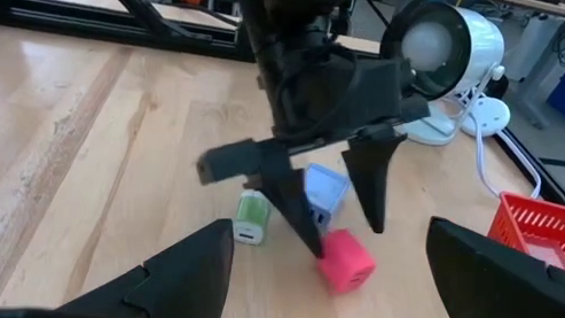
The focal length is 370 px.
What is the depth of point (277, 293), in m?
0.282
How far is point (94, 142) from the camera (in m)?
0.362
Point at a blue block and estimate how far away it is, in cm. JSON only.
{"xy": [326, 184], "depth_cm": 34.9}
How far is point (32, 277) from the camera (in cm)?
25.2
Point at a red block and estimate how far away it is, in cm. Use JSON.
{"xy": [345, 265], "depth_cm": 28.1}
